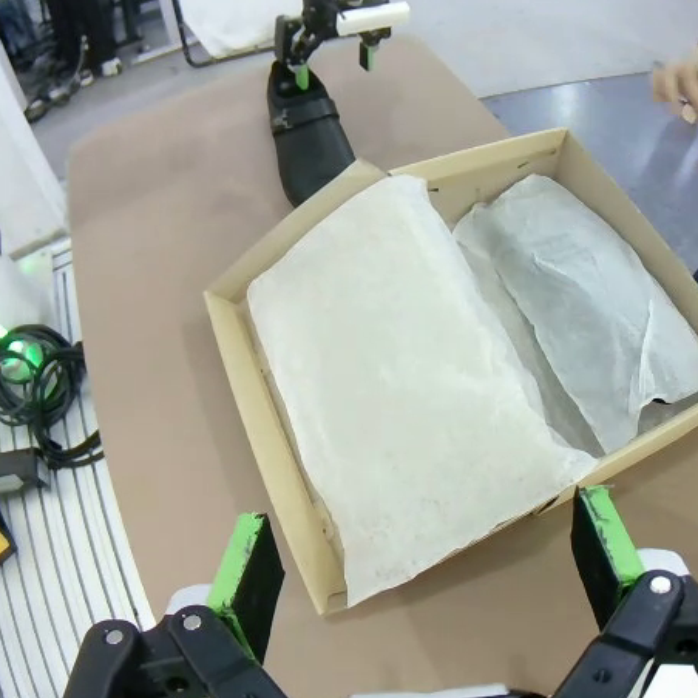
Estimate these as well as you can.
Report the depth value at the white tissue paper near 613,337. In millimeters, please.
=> Depth: 470 mm.
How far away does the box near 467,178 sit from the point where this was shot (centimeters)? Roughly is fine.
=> 55 cm, roughly.
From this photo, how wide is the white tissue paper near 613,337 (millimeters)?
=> About 126 mm, judging by the image.
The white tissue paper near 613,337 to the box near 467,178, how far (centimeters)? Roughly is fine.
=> I get 22 cm.
